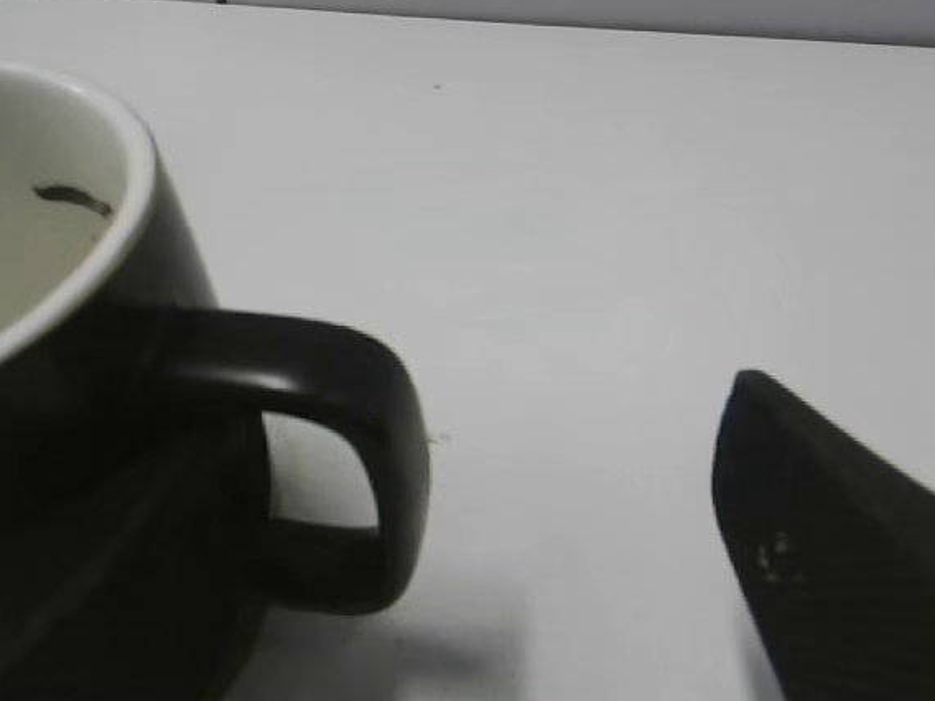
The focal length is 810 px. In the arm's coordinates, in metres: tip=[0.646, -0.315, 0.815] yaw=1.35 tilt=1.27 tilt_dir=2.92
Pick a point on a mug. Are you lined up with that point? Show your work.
Mug: pixel (71, 407)
Where the gripper would land, going straight down: (488, 605)
Gap right in the picture ≈ -0.046 m
Gap up in the picture ≈ -0.017 m (measured in the arm's xy plane; from this camera angle, the point appears above the landing spot)
Picture right, in the arm's axes = (cos(yaw), sin(yaw)) = (cos(1.35), sin(1.35)) = (0.219, 0.976)
Picture up, in the arm's axes = (-sin(yaw), cos(yaw)) = (-0.976, 0.219)
Move = gap right × picture right + gap up × picture up = -0.046 × (0.219, 0.976) + (-0.017) × (-0.976, 0.219) = (0.007, -0.049) m
New position = tip + move = (0.646, -0.315) + (0.007, -0.049) = (0.653, -0.364) m
Length of the move = √(0.007² + (-0.049)²) = 0.049 m
Lined up (within 0.02 m)? 0.049 ≥ 0.02, so no
